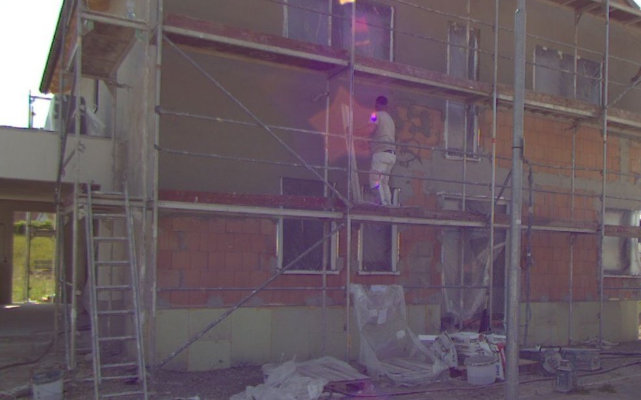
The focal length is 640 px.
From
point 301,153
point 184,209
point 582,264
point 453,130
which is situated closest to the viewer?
point 184,209

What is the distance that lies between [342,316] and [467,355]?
8.64 ft

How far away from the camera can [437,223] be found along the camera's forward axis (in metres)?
10.8

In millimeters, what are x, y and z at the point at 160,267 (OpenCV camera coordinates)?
(-2112, 874, 8747)

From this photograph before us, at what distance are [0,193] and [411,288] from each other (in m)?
11.5

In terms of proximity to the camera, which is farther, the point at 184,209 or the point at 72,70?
the point at 184,209

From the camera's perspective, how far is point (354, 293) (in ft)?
28.7

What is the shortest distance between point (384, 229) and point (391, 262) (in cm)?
54

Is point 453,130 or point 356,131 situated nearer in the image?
point 356,131

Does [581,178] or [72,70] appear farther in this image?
[581,178]

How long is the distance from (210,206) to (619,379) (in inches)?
218

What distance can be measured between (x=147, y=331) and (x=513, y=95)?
5055 mm

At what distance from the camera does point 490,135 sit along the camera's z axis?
32.8 ft

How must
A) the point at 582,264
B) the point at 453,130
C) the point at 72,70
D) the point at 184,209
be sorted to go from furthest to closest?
the point at 582,264
the point at 453,130
the point at 184,209
the point at 72,70

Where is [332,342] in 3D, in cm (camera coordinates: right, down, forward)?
(19, 212, 980)

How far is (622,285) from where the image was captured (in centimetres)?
1285

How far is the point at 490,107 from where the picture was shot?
10.2 meters

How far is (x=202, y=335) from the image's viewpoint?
8.94 metres

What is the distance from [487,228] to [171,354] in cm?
501

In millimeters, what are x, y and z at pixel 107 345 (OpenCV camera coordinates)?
(-3248, 2164, 10076)

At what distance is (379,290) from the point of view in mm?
9809

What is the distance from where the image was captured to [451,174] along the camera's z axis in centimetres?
1097

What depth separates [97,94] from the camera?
1342 centimetres
